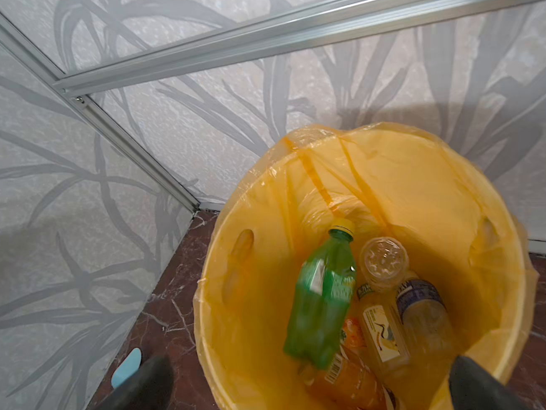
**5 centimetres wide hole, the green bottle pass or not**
Nope.

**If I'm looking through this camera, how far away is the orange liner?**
30.0 centimetres.

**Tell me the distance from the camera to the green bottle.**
31.9 centimetres.

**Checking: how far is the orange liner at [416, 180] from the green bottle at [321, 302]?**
16.2 centimetres.

